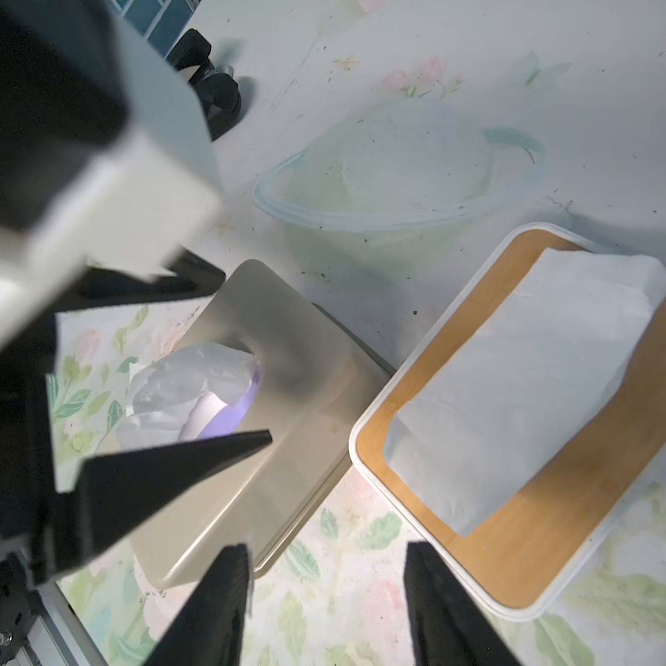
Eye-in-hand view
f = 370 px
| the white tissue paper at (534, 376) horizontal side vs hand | right |
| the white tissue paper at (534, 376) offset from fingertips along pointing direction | 7.5 centimeters |
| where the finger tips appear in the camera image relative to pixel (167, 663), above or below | above |
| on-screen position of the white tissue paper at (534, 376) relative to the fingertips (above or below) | above |
